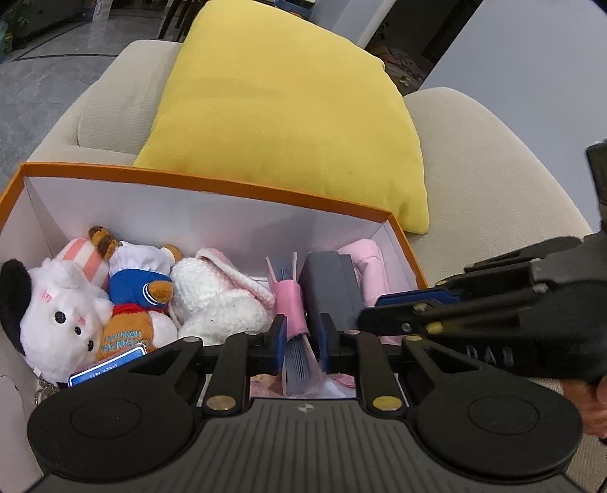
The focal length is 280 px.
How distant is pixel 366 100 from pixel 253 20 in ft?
0.71

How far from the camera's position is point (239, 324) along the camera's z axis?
0.16 meters

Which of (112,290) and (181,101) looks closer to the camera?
(112,290)

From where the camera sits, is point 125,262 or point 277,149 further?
point 277,149

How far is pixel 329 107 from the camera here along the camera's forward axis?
33.8cm

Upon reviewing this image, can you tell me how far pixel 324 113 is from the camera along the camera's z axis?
1.096 ft

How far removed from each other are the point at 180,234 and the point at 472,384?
0.19m

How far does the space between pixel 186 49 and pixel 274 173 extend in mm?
229

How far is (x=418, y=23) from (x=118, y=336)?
393.1 cm

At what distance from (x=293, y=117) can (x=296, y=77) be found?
0.07 meters

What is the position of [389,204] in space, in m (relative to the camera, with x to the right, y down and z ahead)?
(0.124, -0.073, 0.406)

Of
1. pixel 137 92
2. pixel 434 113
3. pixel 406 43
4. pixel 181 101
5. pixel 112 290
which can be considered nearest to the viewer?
pixel 112 290

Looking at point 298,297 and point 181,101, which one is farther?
point 181,101

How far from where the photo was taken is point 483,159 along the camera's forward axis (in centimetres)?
40.5

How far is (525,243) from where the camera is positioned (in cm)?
32.4

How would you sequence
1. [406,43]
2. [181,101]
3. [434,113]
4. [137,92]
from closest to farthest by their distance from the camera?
1. [181,101]
2. [137,92]
3. [434,113]
4. [406,43]

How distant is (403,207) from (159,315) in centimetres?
38.0

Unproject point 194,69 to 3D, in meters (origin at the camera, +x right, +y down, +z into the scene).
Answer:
(-0.136, -0.225, 0.274)

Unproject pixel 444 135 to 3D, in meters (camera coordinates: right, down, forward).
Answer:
(0.270, -0.232, 0.474)

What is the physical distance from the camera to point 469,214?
0.40 meters

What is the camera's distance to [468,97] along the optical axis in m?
0.48

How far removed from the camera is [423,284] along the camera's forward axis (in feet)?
0.66

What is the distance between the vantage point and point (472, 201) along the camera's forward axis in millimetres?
403
